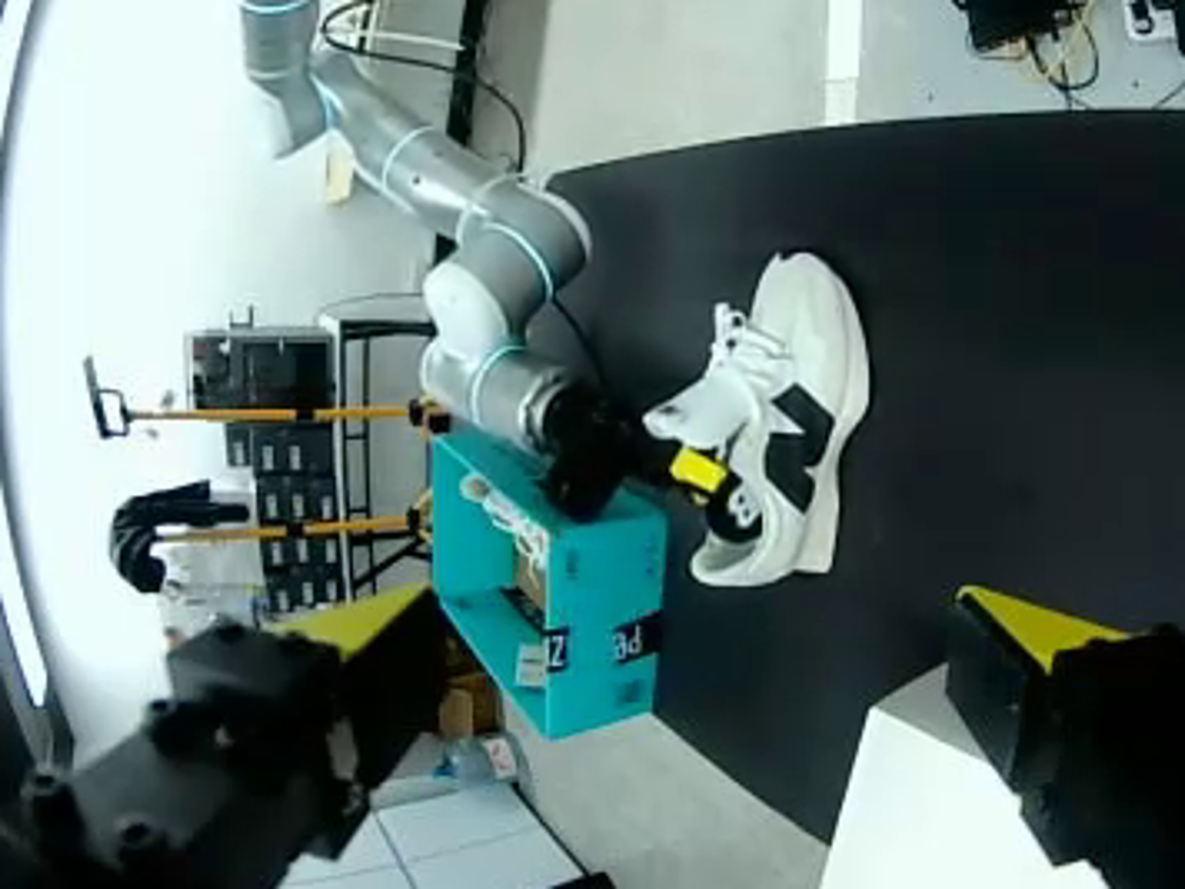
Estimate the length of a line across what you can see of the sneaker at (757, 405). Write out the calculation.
True size ≈ 25.1 cm
Edges: (757, 288), (757, 584)
Size in pixels = 584 − 288 = 296 px
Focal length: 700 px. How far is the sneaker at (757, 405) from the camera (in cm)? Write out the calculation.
Distance = focal length × true size ÷ size in pixels = 700 × 25.1 ÷ 296 = 59.4 cm
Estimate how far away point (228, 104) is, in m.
2.682
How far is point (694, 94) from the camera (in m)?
1.976
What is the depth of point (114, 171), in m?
2.374
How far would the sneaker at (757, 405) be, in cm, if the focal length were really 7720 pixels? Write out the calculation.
Distance = focal length × true size ÷ size in pixels = 7720 × 25.1 ÷ 296 = 654.6 cm
